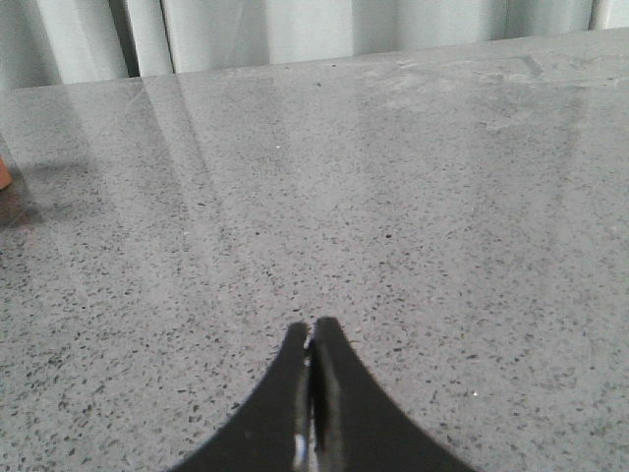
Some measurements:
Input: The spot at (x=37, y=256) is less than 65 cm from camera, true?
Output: Yep.
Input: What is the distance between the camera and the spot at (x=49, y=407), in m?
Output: Roughly 0.186 m.
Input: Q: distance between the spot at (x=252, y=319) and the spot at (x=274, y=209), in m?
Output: Roughly 0.098 m.
